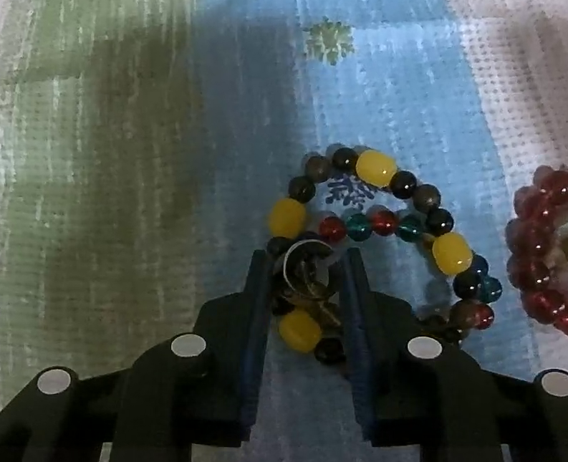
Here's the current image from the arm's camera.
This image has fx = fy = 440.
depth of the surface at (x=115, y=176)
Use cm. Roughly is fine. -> I'd say 16cm.
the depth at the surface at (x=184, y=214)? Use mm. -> Depth: 155mm.
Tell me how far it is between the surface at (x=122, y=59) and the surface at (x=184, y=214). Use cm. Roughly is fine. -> I'd say 7cm.
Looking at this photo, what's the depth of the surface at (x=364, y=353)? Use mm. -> The camera is 83mm from the surface at (x=364, y=353).
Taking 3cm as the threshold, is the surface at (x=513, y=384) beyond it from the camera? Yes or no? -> yes
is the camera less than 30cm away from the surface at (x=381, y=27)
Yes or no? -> yes
